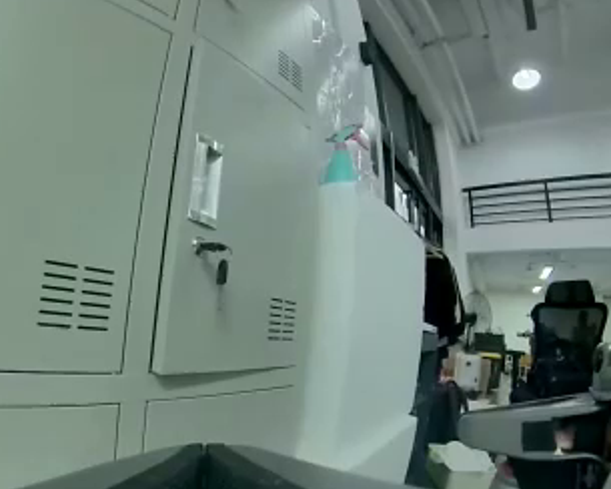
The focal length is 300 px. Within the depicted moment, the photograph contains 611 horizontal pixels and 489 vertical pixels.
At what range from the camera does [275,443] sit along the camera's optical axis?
41.7 centimetres

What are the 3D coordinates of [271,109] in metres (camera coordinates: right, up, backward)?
(-0.046, 0.221, -0.493)

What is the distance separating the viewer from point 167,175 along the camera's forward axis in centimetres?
31.3

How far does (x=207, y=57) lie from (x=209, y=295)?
0.331m

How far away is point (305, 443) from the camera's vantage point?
486 millimetres

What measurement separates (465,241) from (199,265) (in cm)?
773.8

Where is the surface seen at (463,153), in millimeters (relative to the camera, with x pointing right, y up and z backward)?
(4019, 2314, -7818)

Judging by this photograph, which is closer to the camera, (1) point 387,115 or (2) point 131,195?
(2) point 131,195

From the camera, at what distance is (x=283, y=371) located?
44.4cm

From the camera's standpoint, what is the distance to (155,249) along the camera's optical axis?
289 mm

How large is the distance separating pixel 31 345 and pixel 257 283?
0.928 feet

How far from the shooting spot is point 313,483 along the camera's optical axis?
0.237 ft

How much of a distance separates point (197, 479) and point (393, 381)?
2.427 ft

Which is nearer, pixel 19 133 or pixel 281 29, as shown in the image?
pixel 19 133

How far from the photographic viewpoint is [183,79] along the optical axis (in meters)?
0.350

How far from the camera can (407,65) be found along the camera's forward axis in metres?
5.184

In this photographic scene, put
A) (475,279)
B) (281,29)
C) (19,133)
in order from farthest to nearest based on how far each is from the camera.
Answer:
1. (475,279)
2. (281,29)
3. (19,133)

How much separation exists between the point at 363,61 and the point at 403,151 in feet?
6.131

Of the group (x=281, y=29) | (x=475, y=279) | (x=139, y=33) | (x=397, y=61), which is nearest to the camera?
(x=139, y=33)

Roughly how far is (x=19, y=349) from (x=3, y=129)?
0.646 ft

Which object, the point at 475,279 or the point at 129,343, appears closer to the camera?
the point at 129,343

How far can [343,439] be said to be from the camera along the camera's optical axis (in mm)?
504

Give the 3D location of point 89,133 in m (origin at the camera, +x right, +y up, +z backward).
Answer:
(-0.199, 0.119, -0.242)
